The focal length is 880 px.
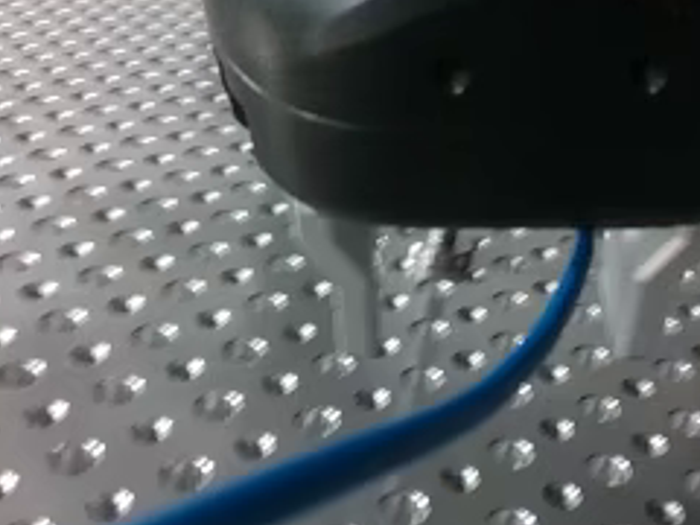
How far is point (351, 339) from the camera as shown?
19.8 cm

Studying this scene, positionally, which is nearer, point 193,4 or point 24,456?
point 24,456

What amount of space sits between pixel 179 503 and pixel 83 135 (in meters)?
0.170

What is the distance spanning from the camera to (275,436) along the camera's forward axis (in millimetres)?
175

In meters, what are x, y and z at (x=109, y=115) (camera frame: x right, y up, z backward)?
(-0.080, 0.049, -0.308)

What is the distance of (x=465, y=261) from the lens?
245mm

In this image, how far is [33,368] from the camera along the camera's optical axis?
188mm

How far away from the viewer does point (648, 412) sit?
0.192 metres

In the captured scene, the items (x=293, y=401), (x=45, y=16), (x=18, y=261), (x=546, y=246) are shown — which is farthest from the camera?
(x=45, y=16)

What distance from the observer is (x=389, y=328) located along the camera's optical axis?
21.2 cm

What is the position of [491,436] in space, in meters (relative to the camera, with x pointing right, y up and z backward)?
(0.029, -0.036, -0.180)

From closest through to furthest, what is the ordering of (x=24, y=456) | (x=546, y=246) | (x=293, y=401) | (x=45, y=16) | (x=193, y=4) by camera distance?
(x=24, y=456) < (x=293, y=401) < (x=546, y=246) < (x=45, y=16) < (x=193, y=4)

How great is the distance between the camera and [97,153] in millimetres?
281

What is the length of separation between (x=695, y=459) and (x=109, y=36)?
29.7 cm

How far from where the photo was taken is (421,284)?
23.1cm

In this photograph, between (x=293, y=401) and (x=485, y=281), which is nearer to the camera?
(x=293, y=401)

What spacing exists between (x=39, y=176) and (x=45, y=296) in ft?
0.201

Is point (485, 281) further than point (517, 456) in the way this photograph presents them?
Yes

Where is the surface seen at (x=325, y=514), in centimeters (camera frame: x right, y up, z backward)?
(-0.4, -4.5, -15.7)

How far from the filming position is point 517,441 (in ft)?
0.589

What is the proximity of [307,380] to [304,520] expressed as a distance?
4.1cm

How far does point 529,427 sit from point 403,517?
0.039 m
